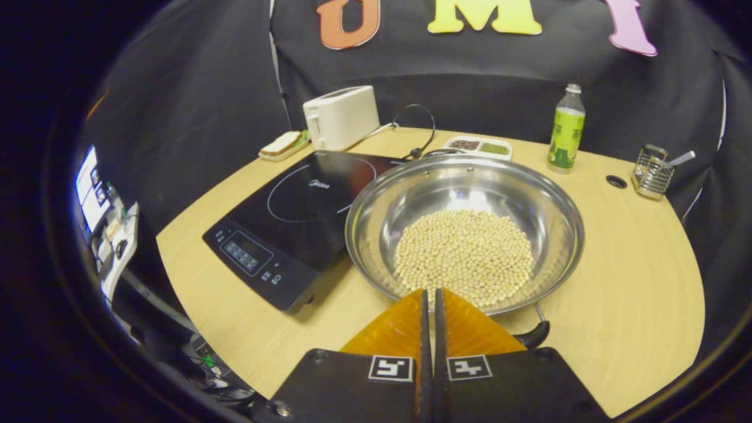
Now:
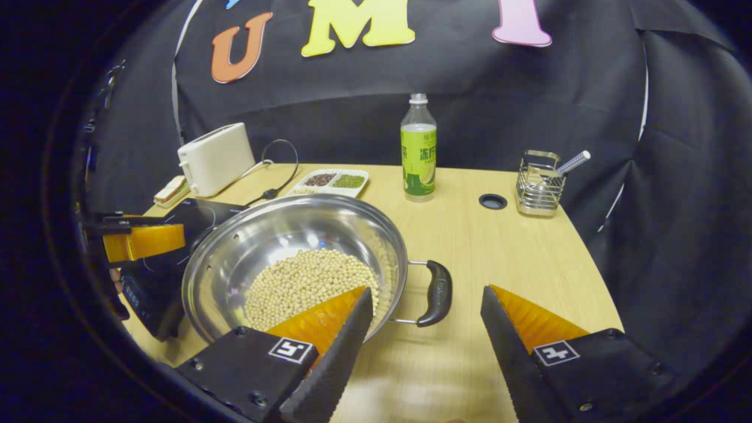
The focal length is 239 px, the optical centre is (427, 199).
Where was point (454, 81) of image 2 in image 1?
[579, 75]
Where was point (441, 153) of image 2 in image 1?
hidden
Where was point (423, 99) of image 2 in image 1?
[577, 89]
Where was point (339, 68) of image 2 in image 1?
[467, 48]
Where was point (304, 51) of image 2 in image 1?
[430, 27]
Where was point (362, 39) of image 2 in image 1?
[491, 24]
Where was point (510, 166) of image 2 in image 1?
[622, 155]
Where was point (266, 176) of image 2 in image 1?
[397, 138]
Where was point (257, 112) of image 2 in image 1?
[379, 79]
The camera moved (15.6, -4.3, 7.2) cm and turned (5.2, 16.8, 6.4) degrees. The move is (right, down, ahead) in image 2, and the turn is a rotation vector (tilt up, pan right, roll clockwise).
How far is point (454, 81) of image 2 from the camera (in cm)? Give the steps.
Same point in image 1: (579, 75)
Lens distortion: too large to triangulate
Estimated depth: about 57.8 cm
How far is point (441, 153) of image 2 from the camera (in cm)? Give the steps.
Same point in image 1: hidden, so can't triangulate
Estimated depth: about 69.8 cm
